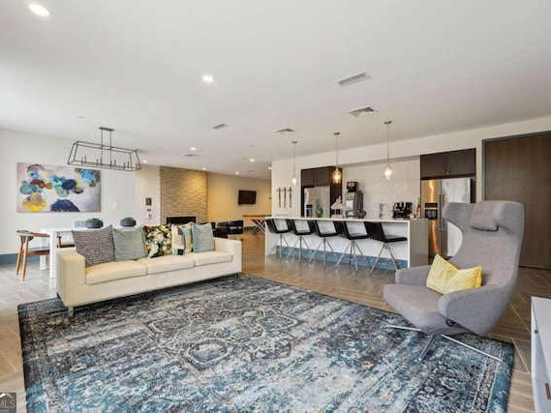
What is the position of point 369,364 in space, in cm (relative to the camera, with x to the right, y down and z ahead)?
(66, 112, 203)

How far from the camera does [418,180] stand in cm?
665

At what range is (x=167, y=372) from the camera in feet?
6.15

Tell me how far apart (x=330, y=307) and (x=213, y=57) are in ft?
9.50

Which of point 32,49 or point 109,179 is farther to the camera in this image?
point 109,179

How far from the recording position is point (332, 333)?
251 cm

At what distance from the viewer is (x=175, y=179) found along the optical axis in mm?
10333

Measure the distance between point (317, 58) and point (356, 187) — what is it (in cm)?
505

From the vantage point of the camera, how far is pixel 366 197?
7430 mm

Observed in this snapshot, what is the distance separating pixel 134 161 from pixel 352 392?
7.79 m

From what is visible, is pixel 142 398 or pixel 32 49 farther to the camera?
pixel 32 49

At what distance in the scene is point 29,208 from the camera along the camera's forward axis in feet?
18.2

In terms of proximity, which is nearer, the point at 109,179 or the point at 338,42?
the point at 338,42

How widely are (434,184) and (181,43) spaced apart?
17.6 feet

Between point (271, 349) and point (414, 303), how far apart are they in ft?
3.75

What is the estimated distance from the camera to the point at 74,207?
6.06 m

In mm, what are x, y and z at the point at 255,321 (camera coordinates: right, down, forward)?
(-202, 1119, 2738)

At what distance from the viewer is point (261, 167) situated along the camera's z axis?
1025 cm

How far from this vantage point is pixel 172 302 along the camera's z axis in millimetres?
3272

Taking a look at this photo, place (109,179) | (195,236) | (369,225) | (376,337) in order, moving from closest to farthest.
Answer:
(376,337) < (195,236) < (369,225) < (109,179)

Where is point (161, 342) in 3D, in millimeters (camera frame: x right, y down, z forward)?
(-944, 1124, 2290)

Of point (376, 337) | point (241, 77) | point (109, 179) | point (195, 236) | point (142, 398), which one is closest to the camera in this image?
point (142, 398)

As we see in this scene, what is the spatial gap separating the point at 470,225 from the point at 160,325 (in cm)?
303
